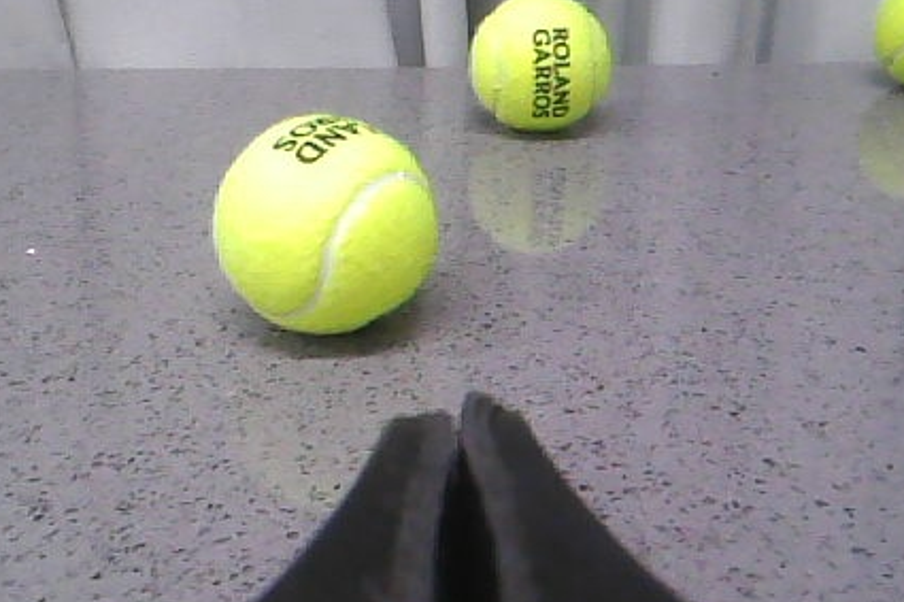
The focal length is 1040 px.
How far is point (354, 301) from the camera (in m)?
0.311
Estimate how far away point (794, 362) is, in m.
0.314
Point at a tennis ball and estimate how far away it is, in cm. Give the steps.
Location: (328, 224)
Endpoints: (213, 224), (439, 224)
Span in the image = 439 - 213 = 226 px
Physical span: about 6.9 cm
Depth = focal length * physical span / span in the image = 1040 * 6.9 / 226 = 31.8 cm
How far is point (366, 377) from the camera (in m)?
0.308
